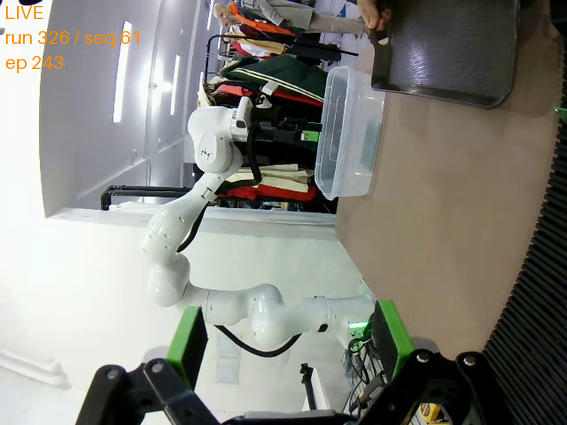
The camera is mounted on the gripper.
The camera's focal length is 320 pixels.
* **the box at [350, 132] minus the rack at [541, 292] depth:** 0.44 m
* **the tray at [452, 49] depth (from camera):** 0.39 m
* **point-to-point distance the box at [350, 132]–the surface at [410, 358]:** 0.65 m
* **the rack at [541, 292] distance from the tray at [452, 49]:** 0.36 m
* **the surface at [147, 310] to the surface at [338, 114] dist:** 1.93 m
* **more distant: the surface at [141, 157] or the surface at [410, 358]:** the surface at [141, 157]
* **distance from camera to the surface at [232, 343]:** 2.27 m
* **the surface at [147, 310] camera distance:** 2.09 m
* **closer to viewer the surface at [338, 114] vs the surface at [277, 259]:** the surface at [338, 114]
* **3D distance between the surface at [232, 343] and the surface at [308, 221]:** 1.08 m
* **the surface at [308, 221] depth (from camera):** 2.30 m
